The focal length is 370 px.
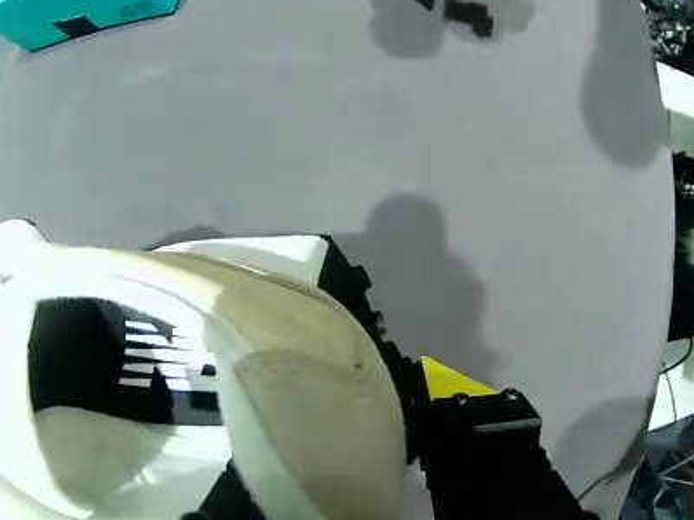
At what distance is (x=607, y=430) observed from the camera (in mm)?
329

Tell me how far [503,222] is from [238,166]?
0.26 meters

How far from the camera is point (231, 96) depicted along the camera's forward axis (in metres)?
0.33

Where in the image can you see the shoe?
(269,403)

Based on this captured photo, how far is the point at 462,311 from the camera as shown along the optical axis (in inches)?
13.01

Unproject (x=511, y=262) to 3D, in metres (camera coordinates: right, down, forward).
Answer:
(0.155, 0.004, 0.326)

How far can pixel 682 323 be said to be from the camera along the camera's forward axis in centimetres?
54.2

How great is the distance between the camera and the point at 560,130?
1.040 feet

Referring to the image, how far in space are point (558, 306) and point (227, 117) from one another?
38.0 centimetres

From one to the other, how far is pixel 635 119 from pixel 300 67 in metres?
0.39

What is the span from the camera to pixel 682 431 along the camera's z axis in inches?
41.72

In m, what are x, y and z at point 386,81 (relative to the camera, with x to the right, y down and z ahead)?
(0.034, -0.171, 0.323)

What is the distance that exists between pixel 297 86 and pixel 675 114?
0.77 metres

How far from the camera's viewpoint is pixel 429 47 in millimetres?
319

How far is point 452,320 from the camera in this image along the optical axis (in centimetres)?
33.1
